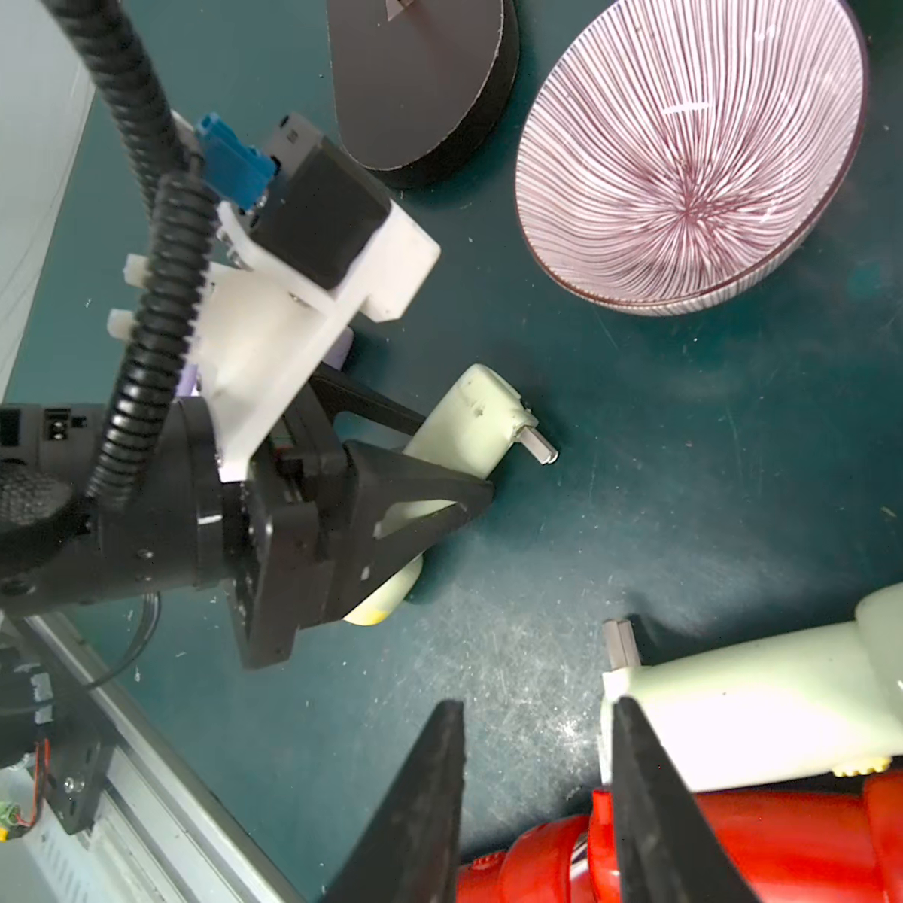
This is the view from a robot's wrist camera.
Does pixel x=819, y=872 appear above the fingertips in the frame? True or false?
False
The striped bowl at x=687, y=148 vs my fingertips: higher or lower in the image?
Higher
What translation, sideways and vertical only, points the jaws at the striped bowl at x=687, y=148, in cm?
6.4 right, then 9.5 up
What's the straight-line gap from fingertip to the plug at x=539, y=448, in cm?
14.2
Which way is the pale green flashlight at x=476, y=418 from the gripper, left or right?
left
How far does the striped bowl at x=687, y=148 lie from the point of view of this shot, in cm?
21.1
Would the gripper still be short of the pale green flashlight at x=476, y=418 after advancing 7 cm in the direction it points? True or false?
True
